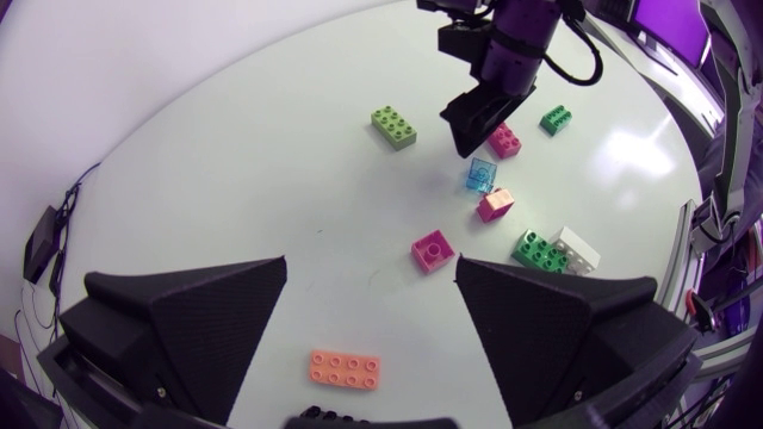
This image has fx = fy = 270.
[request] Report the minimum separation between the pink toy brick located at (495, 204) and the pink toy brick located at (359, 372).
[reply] 0.179 metres
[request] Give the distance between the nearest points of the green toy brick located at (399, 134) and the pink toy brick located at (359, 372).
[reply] 0.238 metres
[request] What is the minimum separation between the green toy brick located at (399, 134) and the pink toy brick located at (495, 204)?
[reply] 0.116 metres
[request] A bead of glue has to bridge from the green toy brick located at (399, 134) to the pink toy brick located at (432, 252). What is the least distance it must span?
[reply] 0.122 metres
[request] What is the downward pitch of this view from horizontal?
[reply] 64 degrees
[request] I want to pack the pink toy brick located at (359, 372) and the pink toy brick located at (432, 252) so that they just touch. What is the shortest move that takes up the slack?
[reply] 0.093 metres
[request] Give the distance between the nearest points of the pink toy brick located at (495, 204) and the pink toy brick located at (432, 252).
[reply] 0.055 metres
